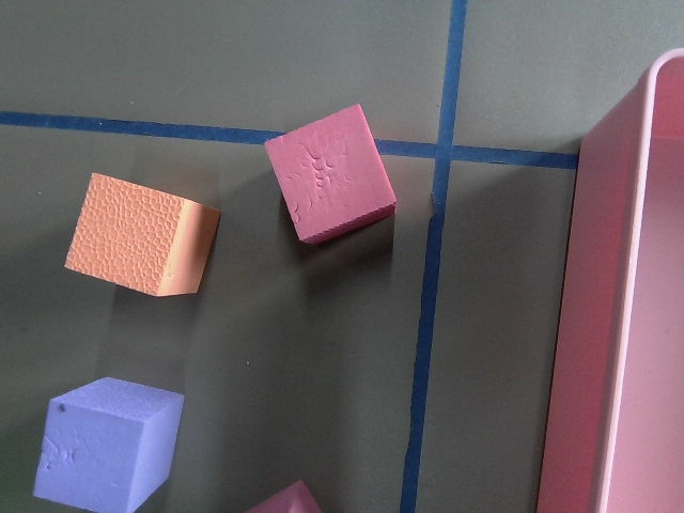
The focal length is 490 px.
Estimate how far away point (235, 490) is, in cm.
34.2
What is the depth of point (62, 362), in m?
0.35
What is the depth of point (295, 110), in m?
0.34
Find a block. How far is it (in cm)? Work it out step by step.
Location: (336, 187)
Edge pixels: (283, 194), (380, 157)
Apparent size = √((380 − 283)² + (194 − 157)²) = 104 px
True size ≈ 5.9 cm
Distance = focal length × true size / apparent size = 490 × 5.9 / 104 = 27.8 cm
